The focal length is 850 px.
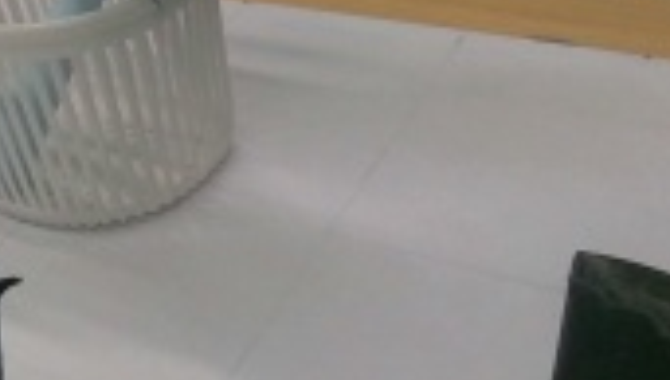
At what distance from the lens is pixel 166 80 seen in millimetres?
300

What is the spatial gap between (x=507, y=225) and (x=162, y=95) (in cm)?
13.2

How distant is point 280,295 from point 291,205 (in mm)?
48

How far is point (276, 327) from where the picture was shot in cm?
28.4

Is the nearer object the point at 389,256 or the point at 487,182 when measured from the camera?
the point at 389,256

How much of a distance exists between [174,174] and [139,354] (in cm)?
7.9

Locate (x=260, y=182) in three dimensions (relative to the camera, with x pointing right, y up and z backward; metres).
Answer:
(-0.031, 0.003, -0.347)

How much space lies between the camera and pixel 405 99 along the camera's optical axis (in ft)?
1.266

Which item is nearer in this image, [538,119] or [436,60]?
[538,119]

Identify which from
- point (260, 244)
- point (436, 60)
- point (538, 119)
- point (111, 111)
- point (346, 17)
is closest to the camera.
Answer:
point (111, 111)

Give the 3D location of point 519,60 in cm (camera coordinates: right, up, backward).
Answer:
(8.0, 5.6, -40.3)

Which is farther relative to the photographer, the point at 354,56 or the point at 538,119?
the point at 354,56

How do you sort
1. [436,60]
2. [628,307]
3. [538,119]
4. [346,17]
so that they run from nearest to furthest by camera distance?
[628,307]
[538,119]
[436,60]
[346,17]

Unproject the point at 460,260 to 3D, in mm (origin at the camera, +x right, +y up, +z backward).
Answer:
(43, -25, -306)

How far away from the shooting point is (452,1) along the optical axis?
492 millimetres

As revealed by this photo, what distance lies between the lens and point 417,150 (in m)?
0.357

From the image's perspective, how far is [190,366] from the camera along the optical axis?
273 mm

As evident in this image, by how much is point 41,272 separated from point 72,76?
81 mm

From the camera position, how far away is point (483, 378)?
0.869 feet

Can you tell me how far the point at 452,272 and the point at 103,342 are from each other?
12.3cm

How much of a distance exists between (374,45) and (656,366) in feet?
1.140

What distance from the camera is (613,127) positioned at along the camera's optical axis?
361mm

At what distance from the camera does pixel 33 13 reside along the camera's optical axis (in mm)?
381
